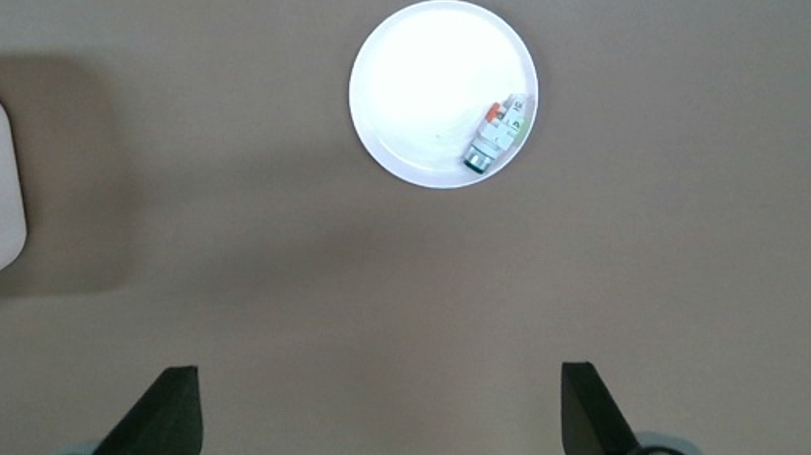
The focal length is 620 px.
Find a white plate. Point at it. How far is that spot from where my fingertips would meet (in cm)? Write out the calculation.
Where the fingertips would meet: pixel (380, 376), depth ~ 16.4 cm
White plate: pixel (443, 59), depth ~ 60.9 cm
Forward = object depth - fingertip depth = 60.9 - 16.4 = 44.5 cm
Right of the fingertips ~ 3.3 cm
Down from the fingertips ~ -15.3 cm
Straight-line distance = sqrt(forward**2 + right**2 + down**2) = sqrt(44.5**2 + 3.3**2 + (-15.3)**2) = 47.2 cm
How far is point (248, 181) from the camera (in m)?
0.64
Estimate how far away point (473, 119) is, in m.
0.62
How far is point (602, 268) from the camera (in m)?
0.65
